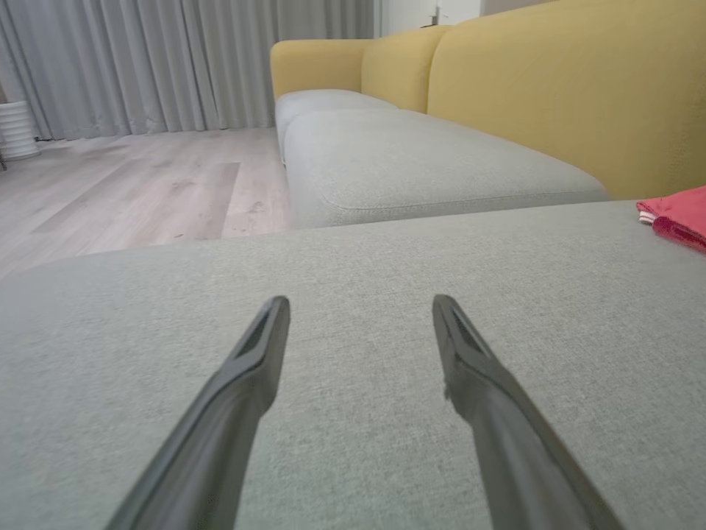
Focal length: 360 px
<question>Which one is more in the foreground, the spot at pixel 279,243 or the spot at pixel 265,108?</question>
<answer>The spot at pixel 279,243</answer>
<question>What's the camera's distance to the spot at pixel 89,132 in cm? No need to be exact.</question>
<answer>Around 324 centimetres</answer>
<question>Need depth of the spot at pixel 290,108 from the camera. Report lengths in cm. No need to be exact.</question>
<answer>Around 177 centimetres</answer>
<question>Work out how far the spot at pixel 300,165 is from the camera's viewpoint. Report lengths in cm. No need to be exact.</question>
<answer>Around 89 centimetres</answer>
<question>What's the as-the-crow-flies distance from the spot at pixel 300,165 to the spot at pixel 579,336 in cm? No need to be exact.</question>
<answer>Around 78 centimetres</answer>
